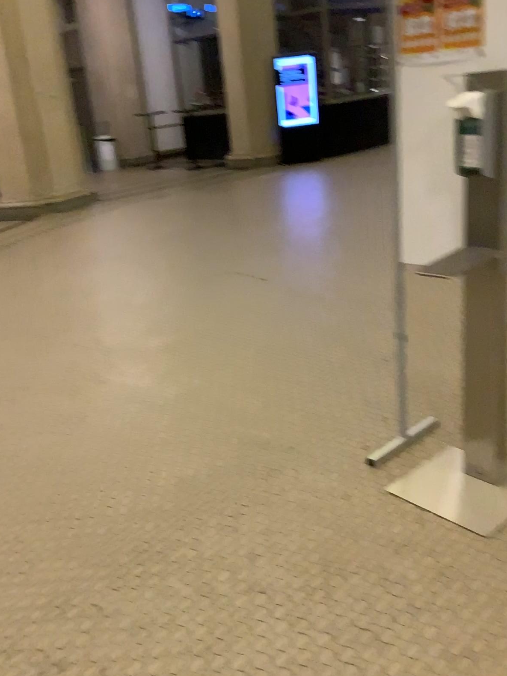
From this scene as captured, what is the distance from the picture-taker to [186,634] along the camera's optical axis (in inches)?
72.7

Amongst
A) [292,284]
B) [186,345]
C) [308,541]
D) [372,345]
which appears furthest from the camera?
[292,284]

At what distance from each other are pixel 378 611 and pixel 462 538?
417mm

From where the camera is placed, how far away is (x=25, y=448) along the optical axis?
9.74ft

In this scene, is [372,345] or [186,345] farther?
[186,345]

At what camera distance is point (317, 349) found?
3715mm

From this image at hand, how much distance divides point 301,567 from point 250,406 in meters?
1.15

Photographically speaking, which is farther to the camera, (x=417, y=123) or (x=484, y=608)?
(x=417, y=123)

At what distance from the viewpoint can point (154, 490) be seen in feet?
8.39

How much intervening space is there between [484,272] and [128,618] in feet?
4.84

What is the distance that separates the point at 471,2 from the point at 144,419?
82.5 inches

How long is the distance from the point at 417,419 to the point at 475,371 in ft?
2.32

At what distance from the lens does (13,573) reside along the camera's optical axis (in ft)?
7.12

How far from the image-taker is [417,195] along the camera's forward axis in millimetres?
2270

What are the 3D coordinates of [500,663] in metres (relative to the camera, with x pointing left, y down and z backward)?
(-0.60, 0.79, -1.67)

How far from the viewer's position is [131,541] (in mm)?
2266

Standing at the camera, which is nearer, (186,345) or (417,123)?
(417,123)

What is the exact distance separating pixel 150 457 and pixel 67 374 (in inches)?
45.3

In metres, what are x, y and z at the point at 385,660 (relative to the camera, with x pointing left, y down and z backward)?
(-0.33, 0.80, -1.71)

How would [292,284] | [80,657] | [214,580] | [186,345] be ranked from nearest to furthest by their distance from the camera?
[80,657] < [214,580] < [186,345] < [292,284]

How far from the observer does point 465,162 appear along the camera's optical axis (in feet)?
6.67

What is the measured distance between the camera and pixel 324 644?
1.77 metres

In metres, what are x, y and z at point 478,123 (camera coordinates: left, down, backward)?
(-0.65, -0.62, -1.99)
